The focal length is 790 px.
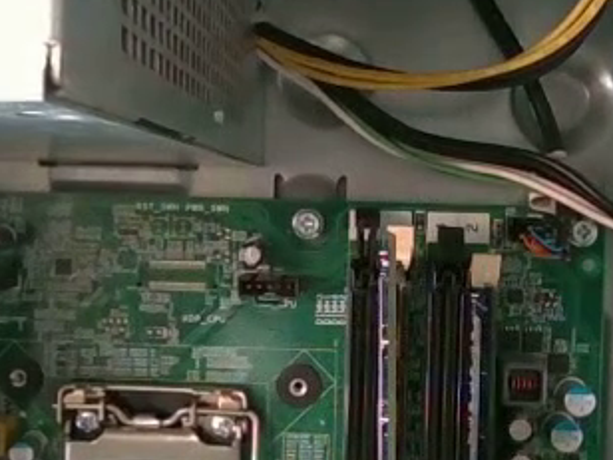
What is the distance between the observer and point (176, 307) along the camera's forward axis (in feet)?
0.695

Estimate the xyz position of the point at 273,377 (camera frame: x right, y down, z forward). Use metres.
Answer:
(-0.008, 0.039, 0.210)

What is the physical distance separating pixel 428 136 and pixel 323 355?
2.51 inches

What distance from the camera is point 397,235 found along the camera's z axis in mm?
193

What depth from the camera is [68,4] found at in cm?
7.0

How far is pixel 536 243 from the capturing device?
20.2 centimetres

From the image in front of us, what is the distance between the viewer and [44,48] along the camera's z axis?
0.068m

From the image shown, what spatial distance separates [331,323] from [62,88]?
5.77 inches

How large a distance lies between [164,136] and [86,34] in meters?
0.037

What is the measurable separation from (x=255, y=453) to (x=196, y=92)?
4.43 inches

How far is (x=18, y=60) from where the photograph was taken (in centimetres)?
6.8

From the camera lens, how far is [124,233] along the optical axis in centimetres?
21.3

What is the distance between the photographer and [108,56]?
0.271 feet

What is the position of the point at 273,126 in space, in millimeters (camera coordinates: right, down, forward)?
(-9, -29, 218)

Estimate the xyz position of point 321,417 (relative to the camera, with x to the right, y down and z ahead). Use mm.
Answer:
(4, 49, 210)

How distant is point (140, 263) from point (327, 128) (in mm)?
62

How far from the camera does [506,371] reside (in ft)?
0.654
